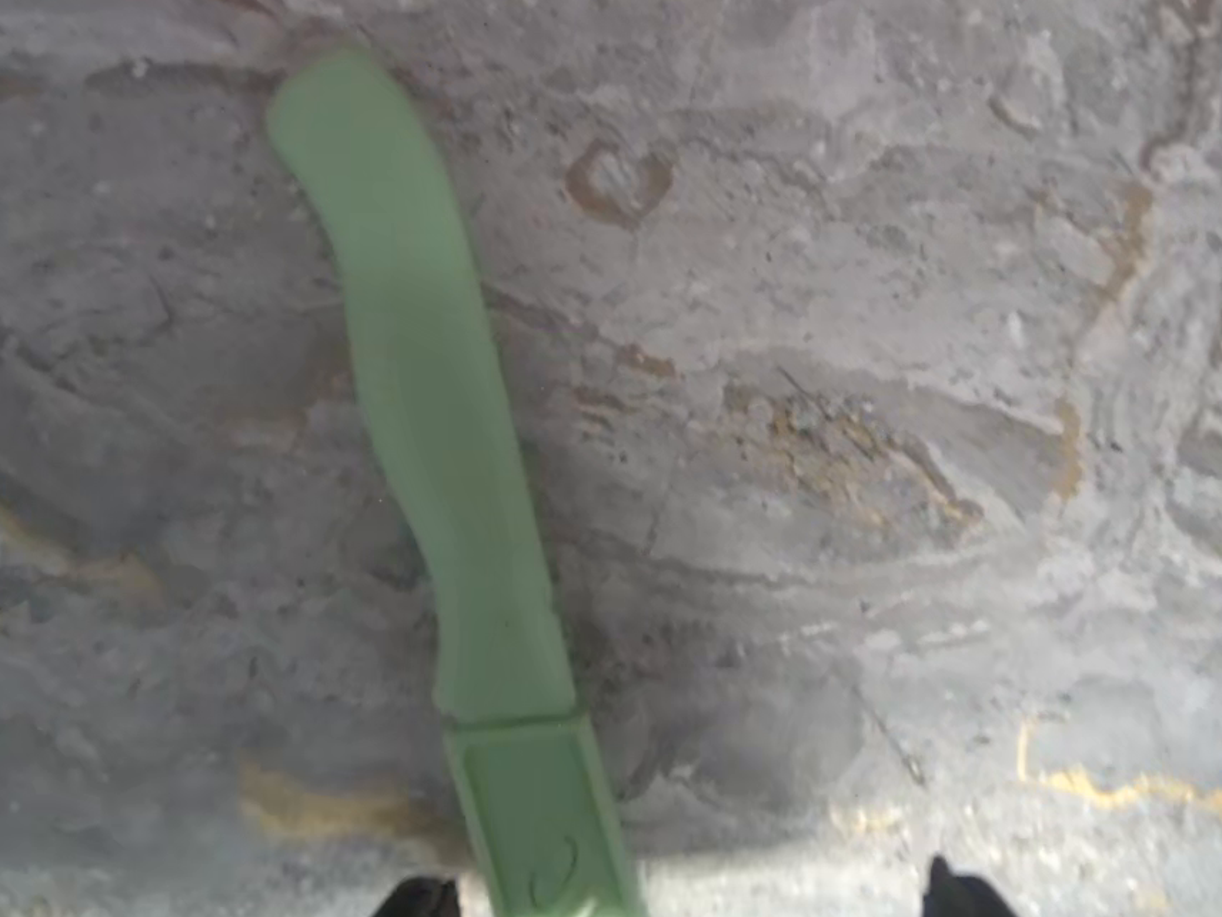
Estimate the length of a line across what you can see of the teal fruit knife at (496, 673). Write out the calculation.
Physical size ~ 1.9 cm
Endpoints: (435, 691), (565, 654)
Size in the image = sqrt((565 - 435)**2 + (691 - 654)**2) = 135 px
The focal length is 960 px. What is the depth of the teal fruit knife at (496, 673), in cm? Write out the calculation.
Depth = focal length * physical size / size in the image = 960 * 1.9 / 135 = 13.5 cm
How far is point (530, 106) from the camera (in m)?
0.14
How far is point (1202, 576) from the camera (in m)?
0.14
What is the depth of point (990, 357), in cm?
14.2
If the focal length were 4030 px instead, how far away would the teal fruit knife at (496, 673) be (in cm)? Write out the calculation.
Depth = focal length * physical size / size in the image = 4030 * 1.9 / 135 = 56.7 cm
